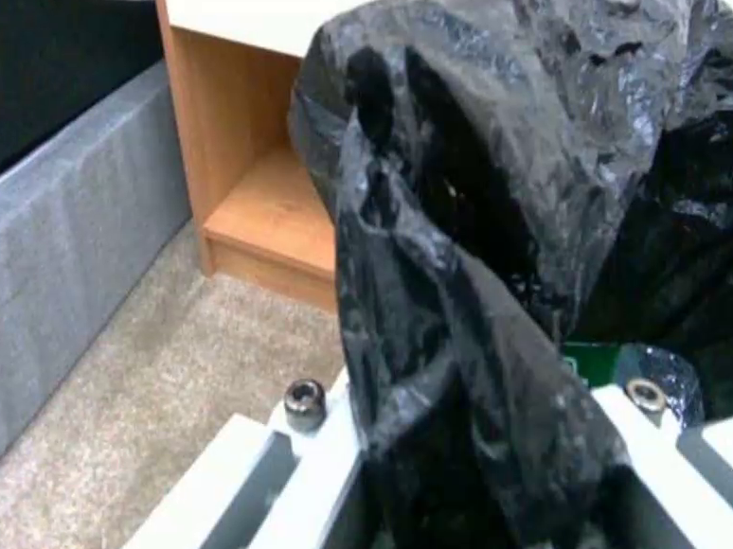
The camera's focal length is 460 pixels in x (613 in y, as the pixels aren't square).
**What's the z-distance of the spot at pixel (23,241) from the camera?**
48.3 centimeters

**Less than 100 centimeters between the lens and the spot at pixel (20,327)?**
yes

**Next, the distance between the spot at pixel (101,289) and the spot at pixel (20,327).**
10.7 centimeters

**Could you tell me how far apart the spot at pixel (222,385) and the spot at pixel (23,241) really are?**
23.0 centimeters

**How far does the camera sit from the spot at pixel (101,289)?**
59.6 centimeters

